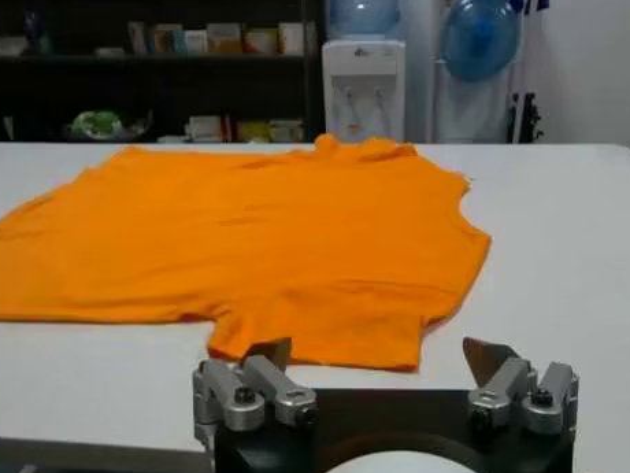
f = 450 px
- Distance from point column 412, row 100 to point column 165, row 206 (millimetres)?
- Approximately 1592 millimeters
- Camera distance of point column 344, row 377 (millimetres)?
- Approximately 288 millimeters
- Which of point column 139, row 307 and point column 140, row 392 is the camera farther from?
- Point column 139, row 307
